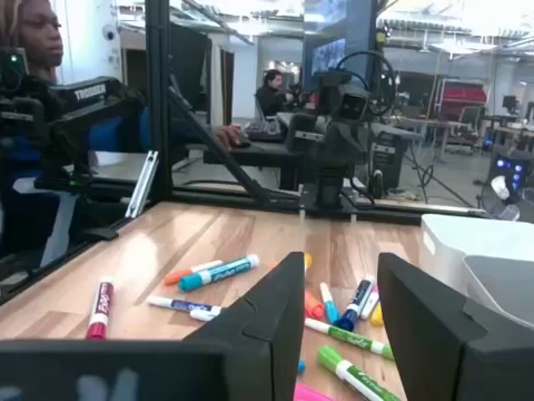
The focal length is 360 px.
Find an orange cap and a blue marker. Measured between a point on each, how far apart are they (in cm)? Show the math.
Orange cap: at (314, 306), depth: about 42.6 cm
Blue marker: at (237, 266), depth: about 49.3 cm
Offset in the image plane: about 10.9 cm
Depth offset = 49.3 - 42.6 = 6.7 cm
Straight-line distance = sqrt(offset in the image plane^2 + depth offset^2) = sqrt(10.9^2 + 6.7^2) = 12.8 cm
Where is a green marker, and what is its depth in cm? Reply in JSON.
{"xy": [348, 373], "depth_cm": 31.9}
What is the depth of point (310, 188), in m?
0.829
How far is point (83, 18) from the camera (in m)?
3.705
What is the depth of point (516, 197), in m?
3.434
